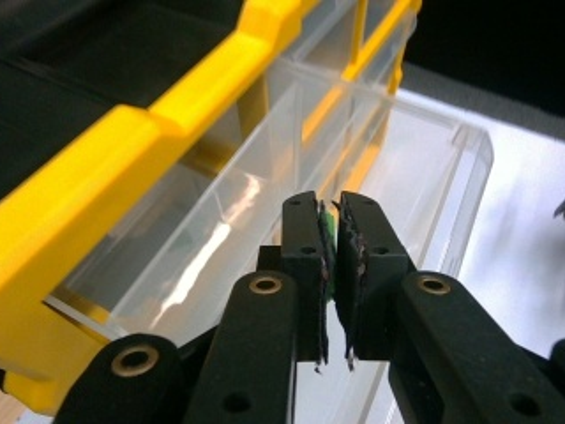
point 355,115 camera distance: 0.161 m.
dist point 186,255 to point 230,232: 0.029 m.
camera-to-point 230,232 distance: 0.155 m.
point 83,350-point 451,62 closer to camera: Point 83,350.
